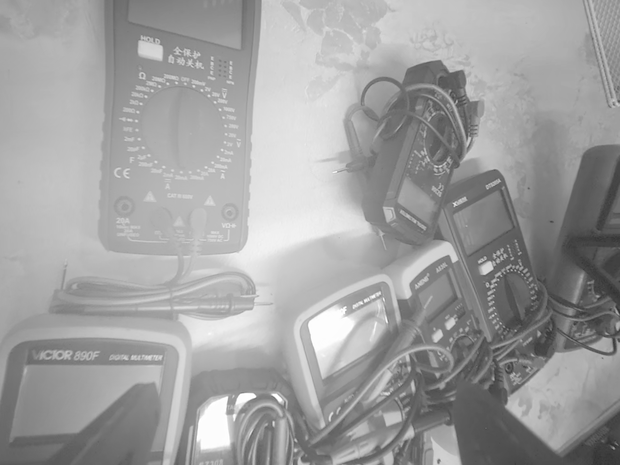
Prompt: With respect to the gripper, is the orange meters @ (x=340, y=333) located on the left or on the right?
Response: Right.

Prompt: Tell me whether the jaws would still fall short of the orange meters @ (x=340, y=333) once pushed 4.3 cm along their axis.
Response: Yes.

